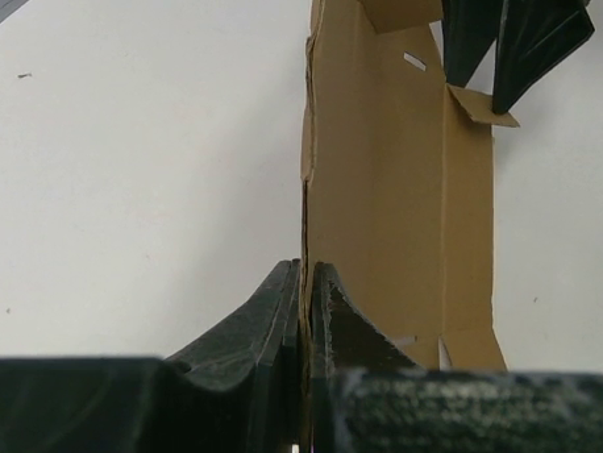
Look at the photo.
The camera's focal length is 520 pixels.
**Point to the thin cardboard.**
column 387, row 156

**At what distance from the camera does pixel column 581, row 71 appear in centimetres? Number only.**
46.6

